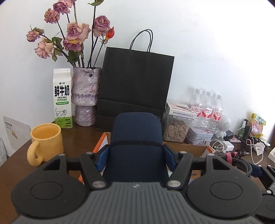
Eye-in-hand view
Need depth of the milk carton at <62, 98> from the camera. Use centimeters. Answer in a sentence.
The z-distance from the camera to the milk carton at <62, 98> is 42.0 centimeters.
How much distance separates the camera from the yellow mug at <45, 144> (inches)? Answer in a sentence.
The yellow mug at <45, 144> is at a depth of 10.2 inches.
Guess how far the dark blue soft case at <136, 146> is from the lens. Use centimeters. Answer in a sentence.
In camera coordinates, the dark blue soft case at <136, 146> has a depth of 12.9 centimeters.
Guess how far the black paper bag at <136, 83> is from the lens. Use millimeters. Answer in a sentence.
The black paper bag at <136, 83> sits 452 millimeters from the camera.
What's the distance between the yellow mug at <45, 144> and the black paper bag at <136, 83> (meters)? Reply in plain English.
Straight-line distance, the yellow mug at <45, 144> to the black paper bag at <136, 83>: 0.352 meters.
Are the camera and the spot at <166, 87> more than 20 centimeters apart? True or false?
true
